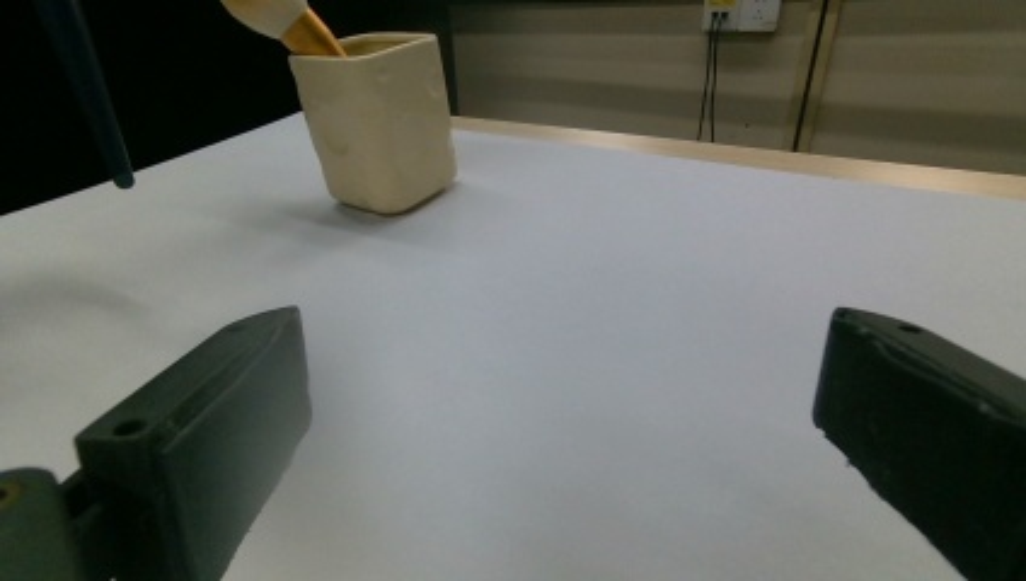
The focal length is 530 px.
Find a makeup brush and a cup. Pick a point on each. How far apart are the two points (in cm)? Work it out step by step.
Makeup brush: pixel (279, 25), depth ~ 32.9 cm
Cup: pixel (371, 93), depth ~ 32.4 cm
Difference in the image plane ~ 7.4 cm
Depth difference = 32.9 - 32.4 = 0.5 cm
Distance = sqrt(difference in the image plane**2 + depth difference**2) = sqrt(7.4**2 + 0.5**2) = 7.4 cm
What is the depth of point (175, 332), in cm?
28.2
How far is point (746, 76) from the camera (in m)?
1.325
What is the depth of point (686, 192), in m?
0.367
